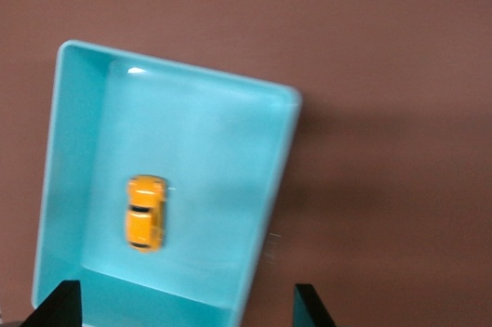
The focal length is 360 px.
The lateral shift required before the jaws line up with the yellow beetle car is 7.1 cm left.
The approach-axis offset between the TCP and the teal bin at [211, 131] is 29.6 cm.
The left/right gap between the gripper fingers and the teal bin measures 1.0 cm right.
From the hand camera's perspective, the yellow beetle car is offset from the gripper centerline by 0.9 cm up.
As shown by the wrist cam, the gripper reaches the teal bin in aim by moving up.
